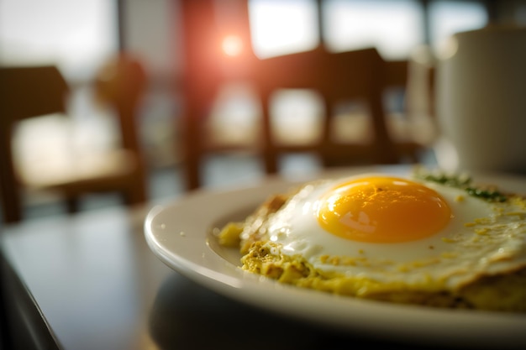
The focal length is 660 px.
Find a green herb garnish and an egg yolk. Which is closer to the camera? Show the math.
Green herb garnish: pixel (460, 185), depth ≈ 23.0 cm
Egg yolk: pixel (382, 210), depth ≈ 20.0 cm
Comparison: 20.0 < 23.0
Answer: egg yolk
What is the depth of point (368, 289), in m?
0.169
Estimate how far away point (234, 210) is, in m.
0.257
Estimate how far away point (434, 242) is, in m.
0.189
